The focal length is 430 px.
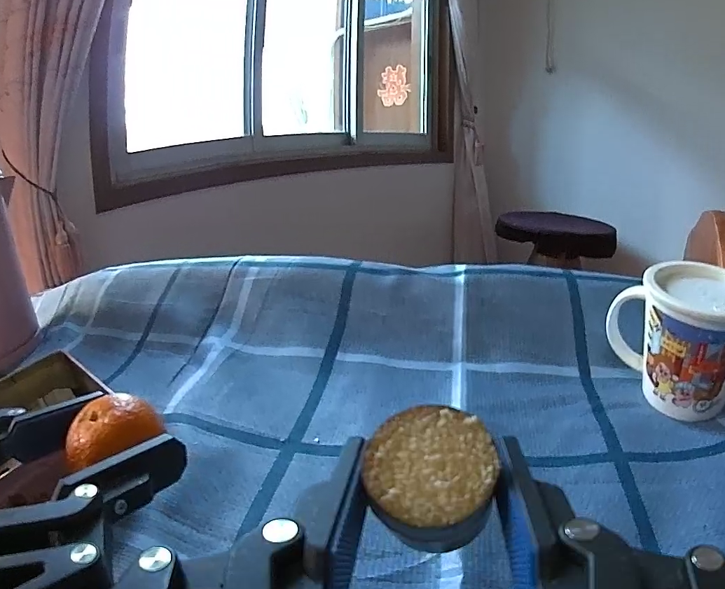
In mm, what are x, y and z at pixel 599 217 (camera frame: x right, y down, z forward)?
(1314, -469, 2137)

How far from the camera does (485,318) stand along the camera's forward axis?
0.355 metres

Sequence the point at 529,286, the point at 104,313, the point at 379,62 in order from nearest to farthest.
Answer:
the point at 529,286 < the point at 104,313 < the point at 379,62

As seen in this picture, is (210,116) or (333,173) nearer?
(210,116)

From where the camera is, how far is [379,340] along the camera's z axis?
36.2cm

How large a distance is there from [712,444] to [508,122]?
99.17 inches

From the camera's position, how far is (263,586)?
6.0 centimetres

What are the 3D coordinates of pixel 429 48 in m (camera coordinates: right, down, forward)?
(0.313, -1.370, 2.076)

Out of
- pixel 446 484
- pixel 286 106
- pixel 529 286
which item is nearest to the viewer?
pixel 446 484

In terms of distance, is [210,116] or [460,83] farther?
[460,83]

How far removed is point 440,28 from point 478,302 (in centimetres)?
228.1

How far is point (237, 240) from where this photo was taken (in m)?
1.476

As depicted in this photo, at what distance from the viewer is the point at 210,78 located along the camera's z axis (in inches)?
52.74

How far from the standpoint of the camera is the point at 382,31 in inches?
75.66

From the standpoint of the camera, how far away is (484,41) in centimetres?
220.0

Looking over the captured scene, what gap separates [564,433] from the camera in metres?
0.244

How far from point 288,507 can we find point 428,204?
2183 millimetres

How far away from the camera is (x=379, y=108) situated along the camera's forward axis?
2.052 metres

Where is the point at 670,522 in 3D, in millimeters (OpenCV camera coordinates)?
(160, 118, 159)

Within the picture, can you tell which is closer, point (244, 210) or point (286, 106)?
point (244, 210)

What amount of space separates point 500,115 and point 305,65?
130.9cm

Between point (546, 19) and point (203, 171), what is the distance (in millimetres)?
2080

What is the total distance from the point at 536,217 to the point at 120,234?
6.153ft
